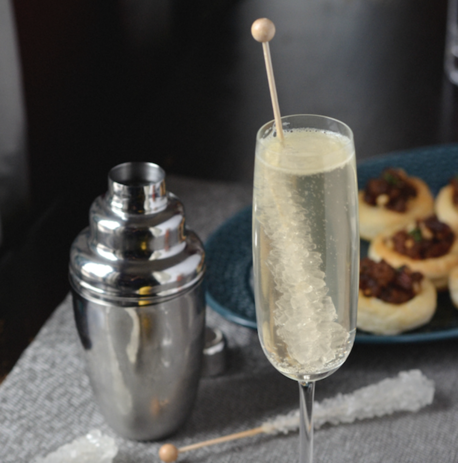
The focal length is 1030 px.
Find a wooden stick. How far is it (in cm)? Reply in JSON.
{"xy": [265, 37], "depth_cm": 50.5}
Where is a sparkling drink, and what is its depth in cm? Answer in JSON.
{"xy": [306, 248], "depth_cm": 52.5}
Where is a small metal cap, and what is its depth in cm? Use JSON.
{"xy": [214, 353], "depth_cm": 70.0}
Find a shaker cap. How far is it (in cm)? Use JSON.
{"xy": [136, 241], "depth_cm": 60.7}
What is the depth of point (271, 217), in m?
0.525
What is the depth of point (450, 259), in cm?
82.8
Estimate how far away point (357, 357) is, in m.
0.717
